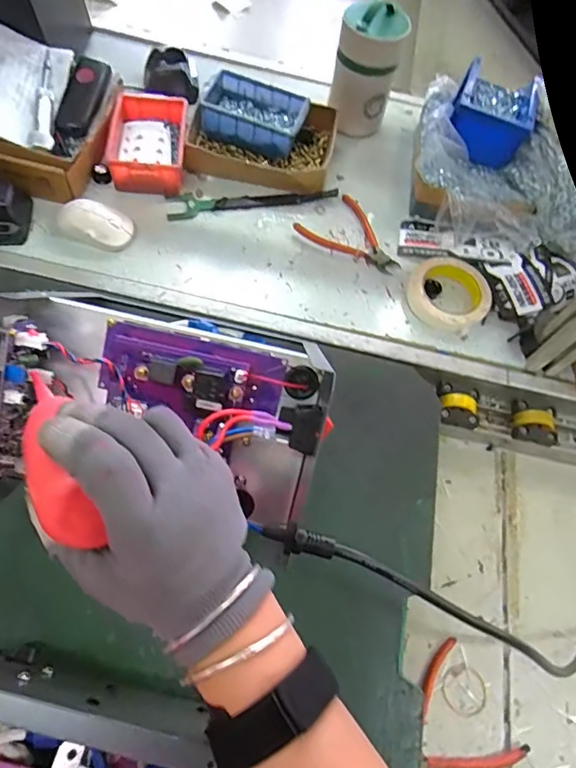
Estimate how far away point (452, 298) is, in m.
0.633
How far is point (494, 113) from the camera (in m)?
0.669
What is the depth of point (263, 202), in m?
0.685
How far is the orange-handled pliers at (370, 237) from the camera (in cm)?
68.0
